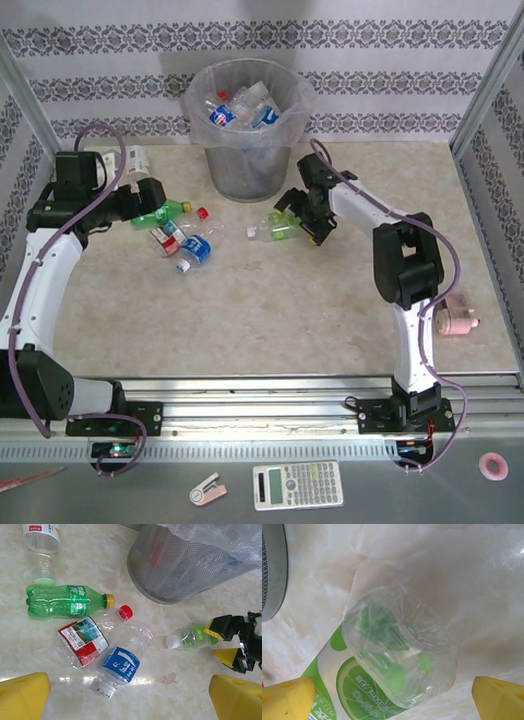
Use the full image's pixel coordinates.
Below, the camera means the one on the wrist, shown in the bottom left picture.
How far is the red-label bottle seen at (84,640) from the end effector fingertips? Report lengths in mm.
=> About 228 mm.
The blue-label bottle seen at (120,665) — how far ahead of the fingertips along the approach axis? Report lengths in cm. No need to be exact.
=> That'd be 16 cm.
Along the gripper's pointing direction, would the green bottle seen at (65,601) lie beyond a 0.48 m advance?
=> no
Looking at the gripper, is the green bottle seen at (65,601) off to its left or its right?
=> Left, I think.
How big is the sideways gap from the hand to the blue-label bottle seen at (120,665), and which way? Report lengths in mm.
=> 15 mm to the left or so.
